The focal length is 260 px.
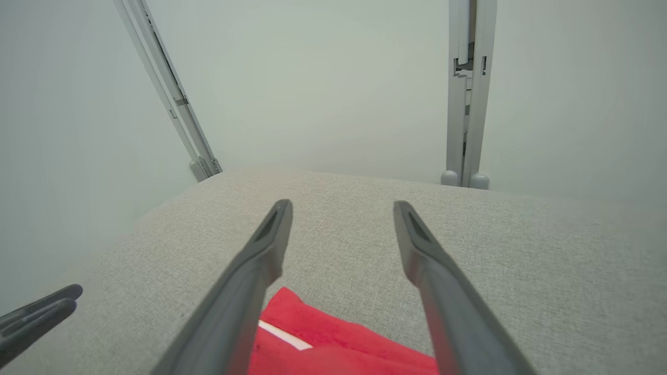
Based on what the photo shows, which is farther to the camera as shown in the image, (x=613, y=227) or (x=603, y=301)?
(x=613, y=227)

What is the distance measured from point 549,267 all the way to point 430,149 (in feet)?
1.511

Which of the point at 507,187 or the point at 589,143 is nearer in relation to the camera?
the point at 589,143

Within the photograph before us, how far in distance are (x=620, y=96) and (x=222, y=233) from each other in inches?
27.85

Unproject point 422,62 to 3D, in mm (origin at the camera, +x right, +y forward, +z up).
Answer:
(195, 563, 271)

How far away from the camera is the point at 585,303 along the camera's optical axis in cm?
19.6

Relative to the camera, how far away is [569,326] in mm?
185

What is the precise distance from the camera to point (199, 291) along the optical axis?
0.285 meters

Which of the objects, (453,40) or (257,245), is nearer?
(257,245)

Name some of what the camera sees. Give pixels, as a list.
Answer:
- garment (322, 344)

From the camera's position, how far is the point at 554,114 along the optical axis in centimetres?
49.5

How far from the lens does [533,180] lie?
57.5 centimetres

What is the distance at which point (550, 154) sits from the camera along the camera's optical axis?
532 mm

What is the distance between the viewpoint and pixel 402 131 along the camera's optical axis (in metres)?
0.667

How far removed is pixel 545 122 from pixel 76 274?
2.828ft

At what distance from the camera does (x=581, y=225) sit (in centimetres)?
27.0

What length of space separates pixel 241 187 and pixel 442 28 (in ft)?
1.680

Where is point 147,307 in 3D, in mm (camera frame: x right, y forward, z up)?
(-211, 284, -137)
